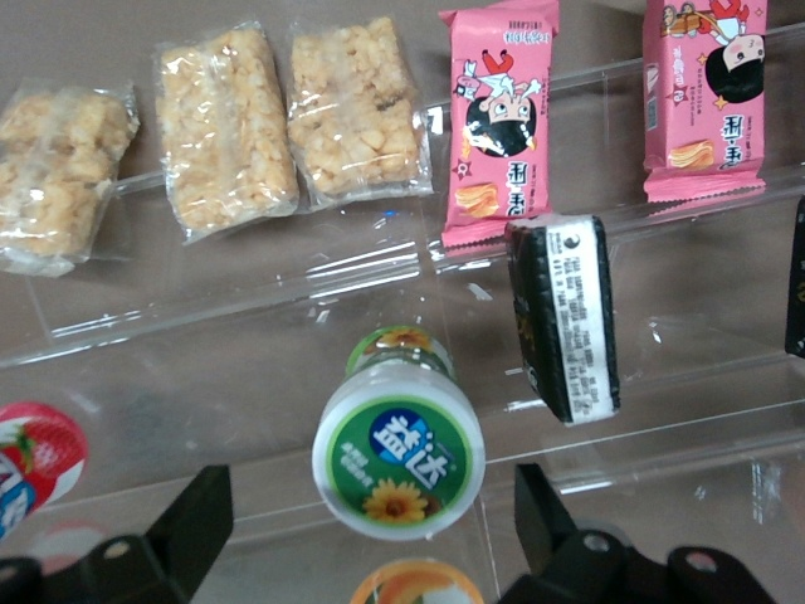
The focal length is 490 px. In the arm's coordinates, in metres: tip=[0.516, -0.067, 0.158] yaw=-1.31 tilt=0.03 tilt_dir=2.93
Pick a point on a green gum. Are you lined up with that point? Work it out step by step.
Green gum: at (399, 441)
Spot straight below the gripper: (377, 469)
Error right in the image ≈ 0.007 m
Error up in the image ≈ 0.012 m
Image right, in the arm's axes = (cos(yaw), sin(yaw)) = (cos(-1.31), sin(-1.31)) = (0.258, -0.966)
Image up, in the arm's axes = (-sin(yaw), cos(yaw)) = (0.966, 0.258)
Move = error right · image right + error up · image up = 0.007 · (0.258, -0.966) + 0.012 · (0.966, 0.258) = (0.013, -0.004) m
New position = tip + move = (0.516, -0.067) + (0.013, -0.004) = (0.529, -0.071) m
Distance to move = √(0.013² + (-0.004)²) = 0.014 m
Lined up (within 0.02 m)? 0.014 < 0.02, so yes
